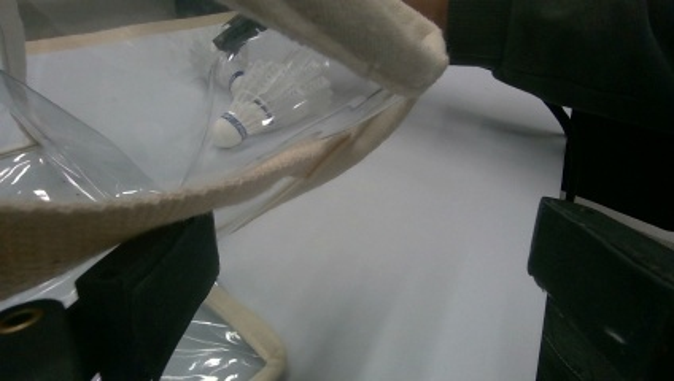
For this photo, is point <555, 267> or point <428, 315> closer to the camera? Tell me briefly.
It looks like point <555, 267> is nearer.

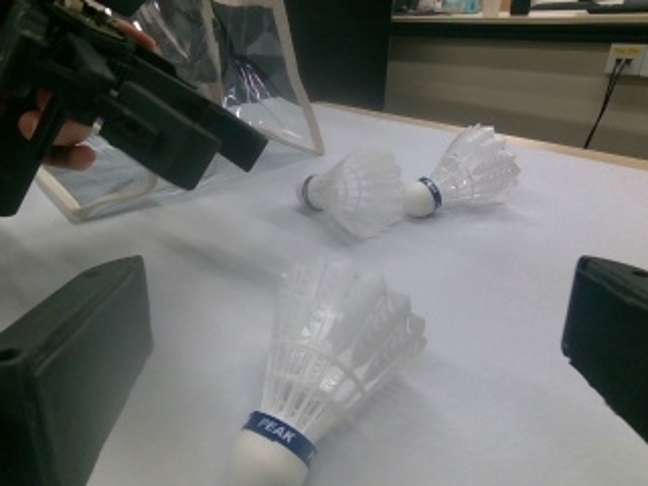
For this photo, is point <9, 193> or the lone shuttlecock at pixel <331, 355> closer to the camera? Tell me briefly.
It looks like the lone shuttlecock at pixel <331, 355> is nearer.

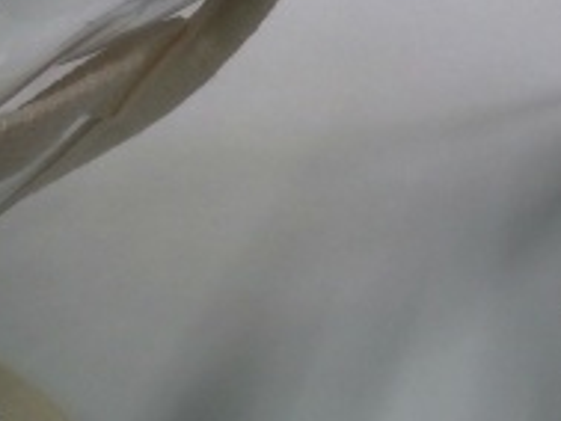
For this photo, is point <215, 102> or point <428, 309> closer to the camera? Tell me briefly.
It looks like point <428, 309> is nearer.

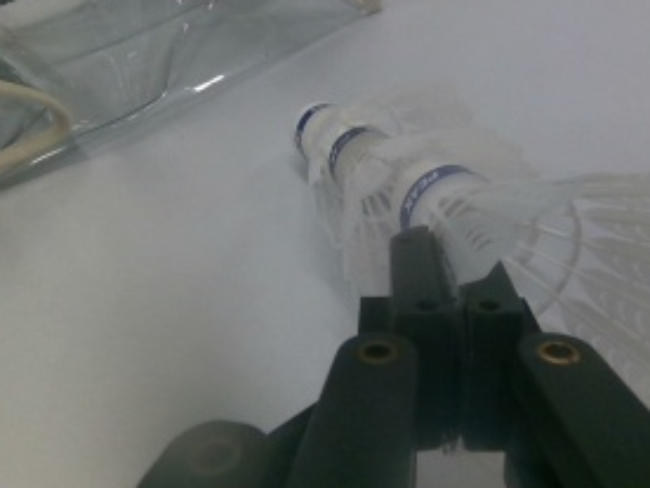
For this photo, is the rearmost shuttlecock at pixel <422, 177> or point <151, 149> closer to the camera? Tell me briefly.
It looks like the rearmost shuttlecock at pixel <422, 177> is nearer.

